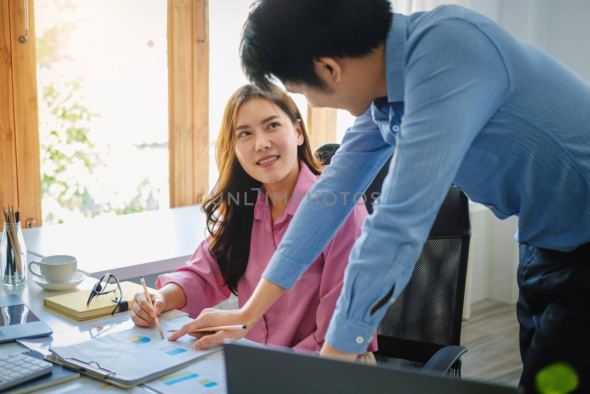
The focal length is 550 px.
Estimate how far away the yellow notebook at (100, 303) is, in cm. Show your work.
Edges: (43, 305), (142, 286)
Real size: about 23.5 cm
Size in the image = sqrt((142 - 43)^2 + (305 - 286)^2) = 101 px
Depth = focal length * real size / size in the image = 550 * 23.5 / 101 = 128.0 cm
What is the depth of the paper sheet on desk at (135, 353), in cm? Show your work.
Edges: (50, 350), (219, 347)
Real size: about 31.6 cm
Size in the image = sqrt((219 - 50)^2 + (350 - 347)^2) = 169 px
Depth = focal length * real size / size in the image = 550 * 31.6 / 169 = 102.8 cm
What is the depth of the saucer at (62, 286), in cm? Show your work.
Edges: (34, 282), (86, 276)
Real size: about 13.5 cm
Size in the image = sqrt((86 - 34)^2 + (282 - 276)^2) = 52 px
Depth = focal length * real size / size in the image = 550 * 13.5 / 52 = 142.8 cm
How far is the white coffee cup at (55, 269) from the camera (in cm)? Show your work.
Edges: (28, 268), (76, 268)
Real size: about 12.6 cm
Size in the image = 76 - 28 = 48 px
Depth = focal length * real size / size in the image = 550 * 12.6 / 48 = 144.4 cm
